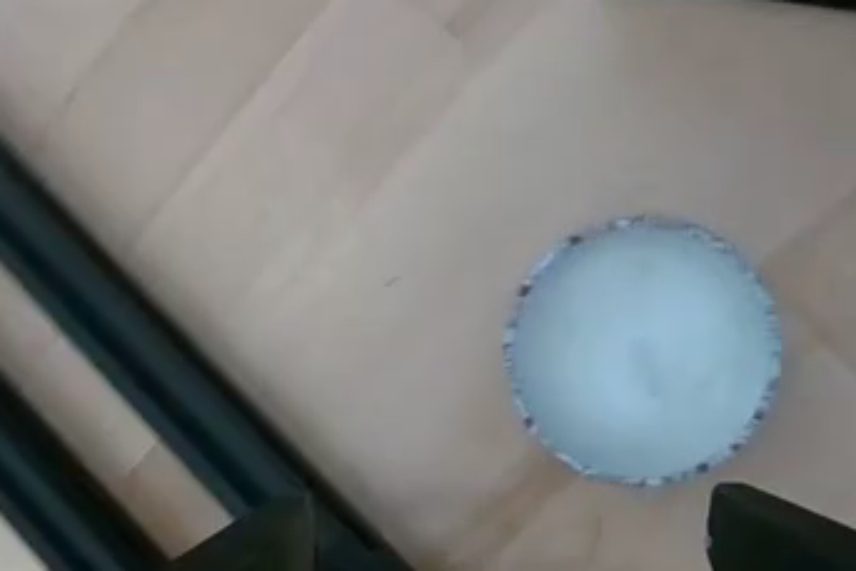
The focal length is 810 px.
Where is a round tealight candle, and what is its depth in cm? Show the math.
Pixel: (642, 350)
Endpoints: (502, 351), (779, 351)
Span in the image = 779 - 502 = 277 px
Physical span ≈ 5.8 cm
Distance = focal length · physical span / span in the image = 810 · 5.8 / 277 = 17.0 cm
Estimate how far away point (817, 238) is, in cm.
19.3
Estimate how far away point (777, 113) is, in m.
0.193
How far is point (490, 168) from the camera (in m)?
0.212
